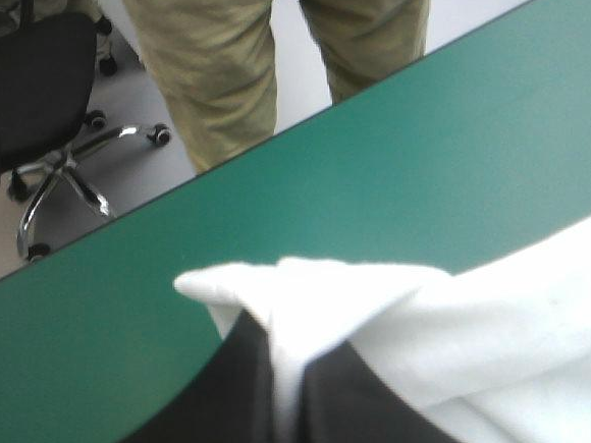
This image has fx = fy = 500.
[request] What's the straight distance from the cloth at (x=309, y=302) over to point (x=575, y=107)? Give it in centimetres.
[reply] 19.9 cm
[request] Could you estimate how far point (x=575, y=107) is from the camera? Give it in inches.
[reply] 9.5 in
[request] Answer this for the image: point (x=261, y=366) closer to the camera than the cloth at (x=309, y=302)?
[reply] yes
